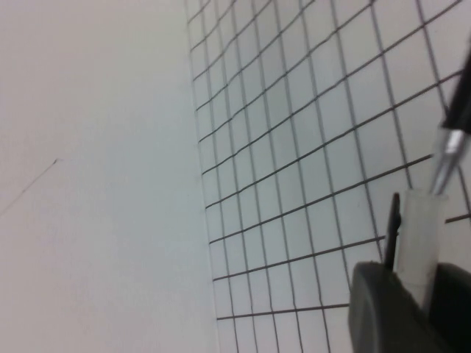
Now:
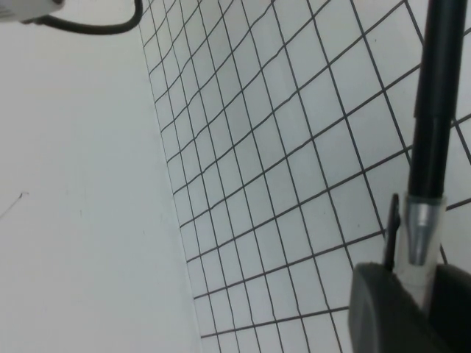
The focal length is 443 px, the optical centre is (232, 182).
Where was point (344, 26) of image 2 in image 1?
[402, 14]
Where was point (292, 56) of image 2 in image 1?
[344, 42]
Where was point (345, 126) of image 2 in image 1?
[391, 118]
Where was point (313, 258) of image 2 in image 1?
[341, 250]
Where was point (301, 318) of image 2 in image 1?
[322, 309]
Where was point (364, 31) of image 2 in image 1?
[425, 20]
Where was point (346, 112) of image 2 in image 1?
[395, 103]
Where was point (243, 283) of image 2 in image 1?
[266, 269]
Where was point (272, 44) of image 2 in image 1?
[323, 28]
